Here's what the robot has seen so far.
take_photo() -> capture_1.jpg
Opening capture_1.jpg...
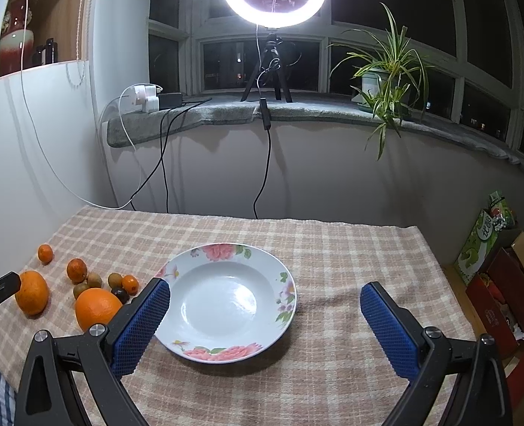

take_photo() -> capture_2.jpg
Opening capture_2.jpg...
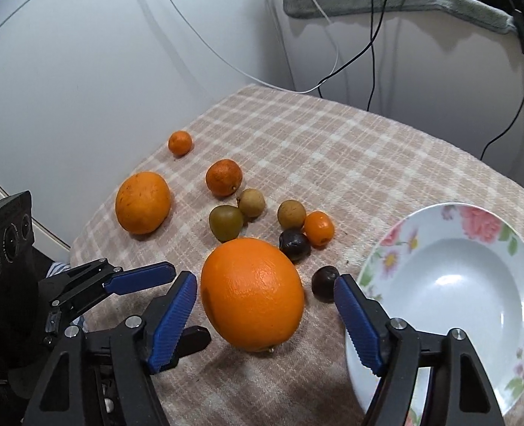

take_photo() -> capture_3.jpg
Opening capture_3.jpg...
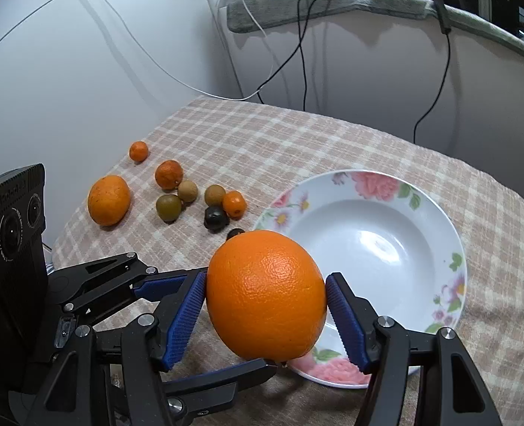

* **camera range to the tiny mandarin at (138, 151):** 0.357 m
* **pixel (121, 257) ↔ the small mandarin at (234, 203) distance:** 0.125 m
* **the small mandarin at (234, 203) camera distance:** 0.234 m
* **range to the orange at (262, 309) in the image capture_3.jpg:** 0.092 m
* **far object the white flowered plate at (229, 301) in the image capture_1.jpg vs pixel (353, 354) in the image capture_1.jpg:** the white flowered plate at (229, 301) in the image capture_1.jpg
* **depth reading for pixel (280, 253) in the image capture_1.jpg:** 0.361 m
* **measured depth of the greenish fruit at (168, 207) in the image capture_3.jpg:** 0.253 m
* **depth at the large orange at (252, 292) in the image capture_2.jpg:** 0.118 m
